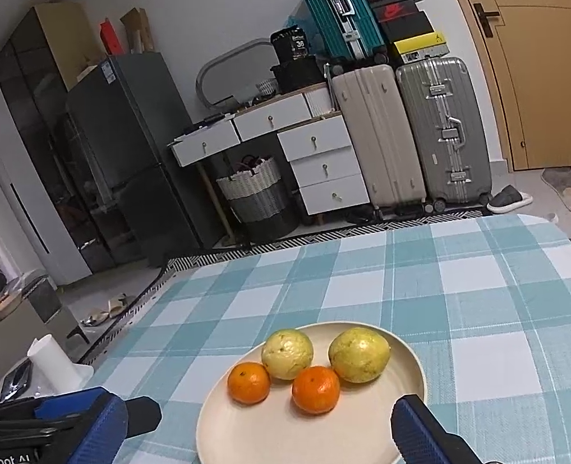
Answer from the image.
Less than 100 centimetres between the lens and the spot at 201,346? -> yes
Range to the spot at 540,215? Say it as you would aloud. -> one hundred twenty-seven centimetres
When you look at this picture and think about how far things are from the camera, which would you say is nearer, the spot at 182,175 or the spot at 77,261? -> the spot at 182,175
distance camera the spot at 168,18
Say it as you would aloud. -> one hundred ninety-eight centimetres
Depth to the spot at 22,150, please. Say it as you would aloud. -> two hundred twenty-seven centimetres
